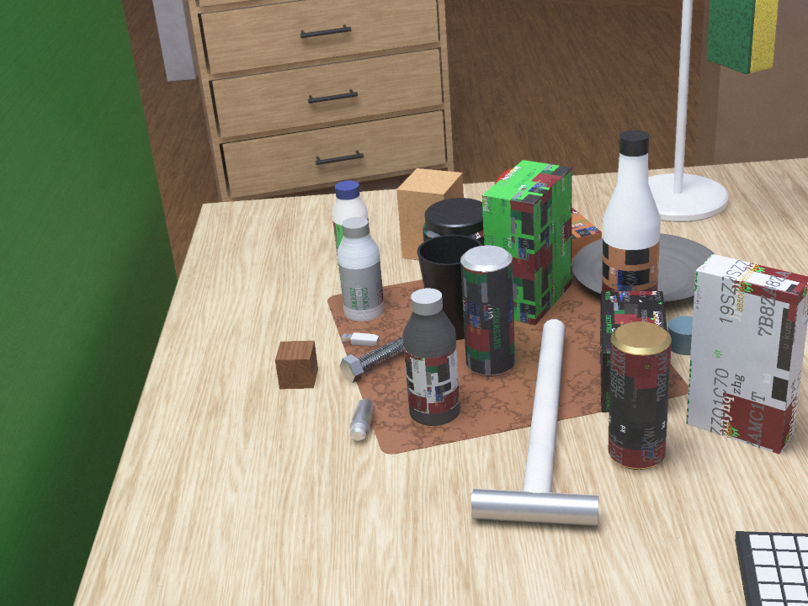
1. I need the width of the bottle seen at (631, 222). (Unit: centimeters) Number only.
5.3
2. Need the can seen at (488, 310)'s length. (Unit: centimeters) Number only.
13.9
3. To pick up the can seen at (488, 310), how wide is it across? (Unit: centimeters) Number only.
5.2
